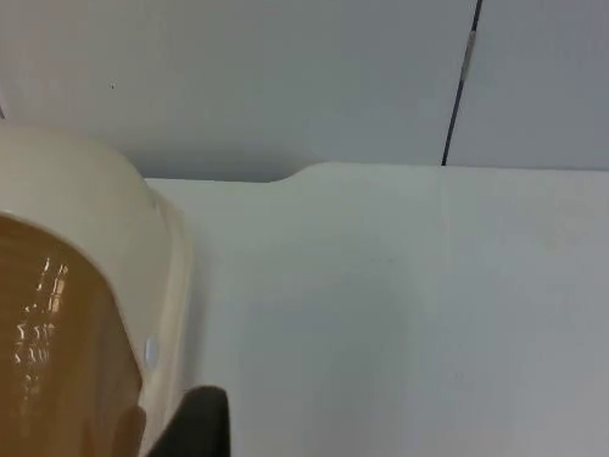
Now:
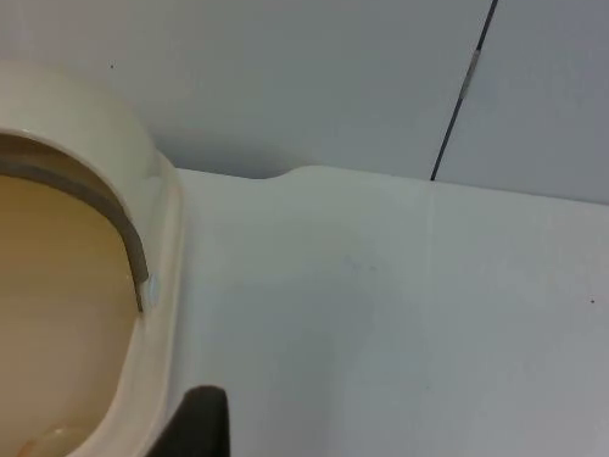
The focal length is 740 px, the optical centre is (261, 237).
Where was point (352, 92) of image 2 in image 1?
[352, 86]
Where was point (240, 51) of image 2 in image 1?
[235, 59]
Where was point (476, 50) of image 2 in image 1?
[472, 31]
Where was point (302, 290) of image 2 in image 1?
[321, 289]
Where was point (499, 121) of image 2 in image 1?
[504, 99]
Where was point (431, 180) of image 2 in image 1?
[442, 166]
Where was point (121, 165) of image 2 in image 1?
[117, 186]
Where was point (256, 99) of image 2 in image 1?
[257, 104]
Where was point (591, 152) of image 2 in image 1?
[601, 121]
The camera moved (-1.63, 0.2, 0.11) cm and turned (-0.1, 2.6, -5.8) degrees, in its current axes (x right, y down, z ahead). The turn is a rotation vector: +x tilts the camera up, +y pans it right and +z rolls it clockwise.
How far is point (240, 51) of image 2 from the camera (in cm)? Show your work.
Match in image 1: (235, 59)
Lens distortion: small
Without the rotation = (235, 59) rotated by (0.1, -2.6, 5.8) degrees = (220, 54)
Shift in x = 220 - 240 = -20 px
Pixels from centre = 220 - 261 = -41 px
Depth = (focal length × move right - pixels from centre × move ahead) / shift = (740 × (-1.63) - (-41) × 0.11) / (-20) = (-1206.2 - (-4.51)) / (-20) = -1201.69 / (-20) = 60.1 cm
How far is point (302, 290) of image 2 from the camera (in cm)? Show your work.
Match in image 1: (321, 289)
Lens distortion: small
Without the rotation = (321, 289) rotated by (0.1, -2.6, 5.8) degrees = (282, 292)
Shift in x = 282 - 302 = -20 px
Pixels from centre = 282 - 261 = 21 px
Depth = (focal length × move right - pixels from centre × move ahead) / shift = (740 × (-1.63) - 21 × 0.11) / (-20) = (-1206.2 - 2.31) / (-20) = -1208.51 / (-20) = 60.4 cm
